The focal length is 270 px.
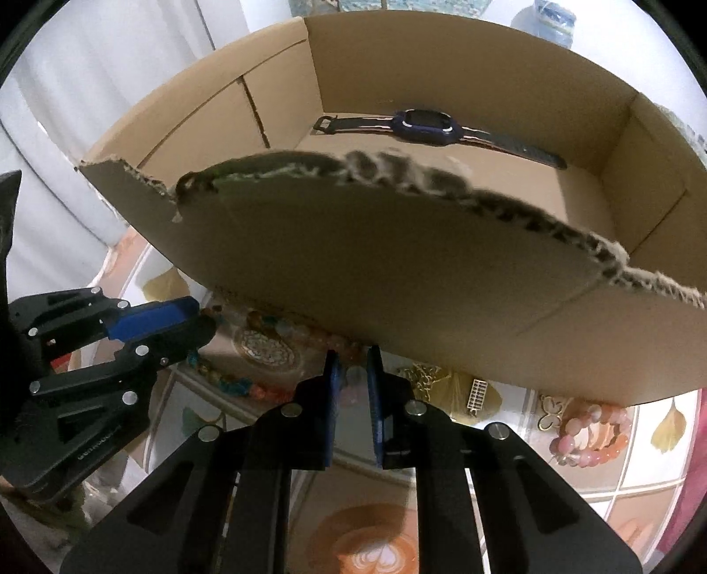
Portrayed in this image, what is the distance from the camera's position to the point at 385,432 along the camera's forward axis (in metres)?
0.07

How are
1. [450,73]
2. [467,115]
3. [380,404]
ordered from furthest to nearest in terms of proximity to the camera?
[467,115] → [450,73] → [380,404]

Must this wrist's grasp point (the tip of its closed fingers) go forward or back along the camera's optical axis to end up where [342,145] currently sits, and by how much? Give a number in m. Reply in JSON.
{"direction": "forward", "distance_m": 0.073}

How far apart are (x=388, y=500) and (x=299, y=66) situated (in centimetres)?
31.0

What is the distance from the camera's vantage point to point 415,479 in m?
0.10

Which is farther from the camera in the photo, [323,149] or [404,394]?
[323,149]

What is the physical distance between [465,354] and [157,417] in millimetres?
173

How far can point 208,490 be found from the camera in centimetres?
4.5

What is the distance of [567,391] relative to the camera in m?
0.10

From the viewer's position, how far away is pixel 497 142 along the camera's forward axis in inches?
7.44

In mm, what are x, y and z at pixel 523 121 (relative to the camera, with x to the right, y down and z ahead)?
(156, -155, 173)

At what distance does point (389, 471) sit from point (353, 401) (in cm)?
4.0

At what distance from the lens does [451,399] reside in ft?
0.39

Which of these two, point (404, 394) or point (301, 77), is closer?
point (404, 394)

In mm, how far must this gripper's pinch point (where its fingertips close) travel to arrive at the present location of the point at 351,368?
2

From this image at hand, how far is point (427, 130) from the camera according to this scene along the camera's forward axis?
0.614 ft

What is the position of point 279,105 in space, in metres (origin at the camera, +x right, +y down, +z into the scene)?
(-0.056, -0.144, 0.169)

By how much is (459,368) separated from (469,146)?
18.2 cm

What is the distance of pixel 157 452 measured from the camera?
0.373 feet

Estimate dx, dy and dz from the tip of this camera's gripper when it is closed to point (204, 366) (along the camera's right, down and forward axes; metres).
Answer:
(-0.084, 0.005, 0.005)

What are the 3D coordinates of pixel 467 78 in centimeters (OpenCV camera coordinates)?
(9.8, -18.1, 16.2)

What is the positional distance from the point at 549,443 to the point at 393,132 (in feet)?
0.81

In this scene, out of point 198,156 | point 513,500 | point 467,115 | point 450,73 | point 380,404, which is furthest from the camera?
point 467,115

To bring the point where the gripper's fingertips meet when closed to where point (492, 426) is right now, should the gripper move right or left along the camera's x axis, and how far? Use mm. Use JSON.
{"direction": "right", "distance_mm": 42}

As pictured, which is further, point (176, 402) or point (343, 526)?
point (176, 402)

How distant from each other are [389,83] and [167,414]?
1.009ft

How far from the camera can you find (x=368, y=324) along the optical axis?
3.87 inches
